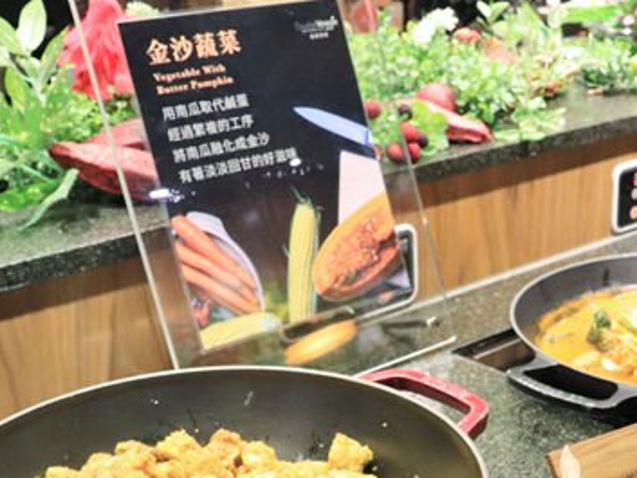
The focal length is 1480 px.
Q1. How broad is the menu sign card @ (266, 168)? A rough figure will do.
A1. 16 cm

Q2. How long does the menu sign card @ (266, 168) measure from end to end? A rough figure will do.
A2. 23 cm

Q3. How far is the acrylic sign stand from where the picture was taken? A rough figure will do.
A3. 103 cm

